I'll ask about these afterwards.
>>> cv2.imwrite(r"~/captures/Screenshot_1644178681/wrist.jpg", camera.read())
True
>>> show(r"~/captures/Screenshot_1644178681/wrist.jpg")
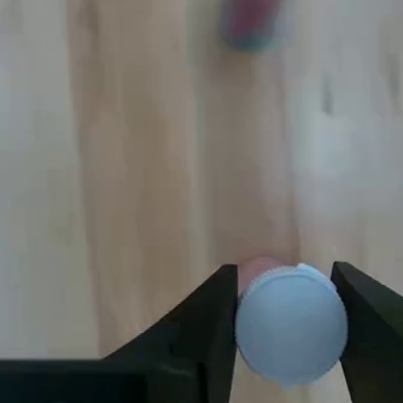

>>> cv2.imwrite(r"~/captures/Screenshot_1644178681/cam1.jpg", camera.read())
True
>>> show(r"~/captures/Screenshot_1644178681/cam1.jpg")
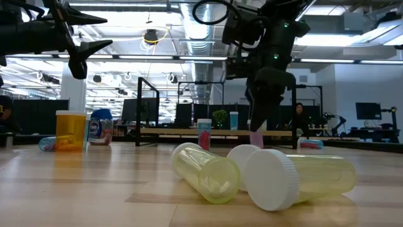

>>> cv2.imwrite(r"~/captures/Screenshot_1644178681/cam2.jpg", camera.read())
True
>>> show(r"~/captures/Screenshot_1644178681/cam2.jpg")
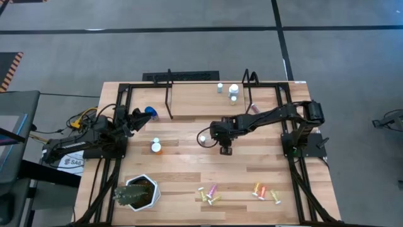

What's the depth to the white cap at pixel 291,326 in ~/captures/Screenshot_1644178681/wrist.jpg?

3.4 inches, roughly.

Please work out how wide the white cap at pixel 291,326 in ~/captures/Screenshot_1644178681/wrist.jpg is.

1.0 inches wide.

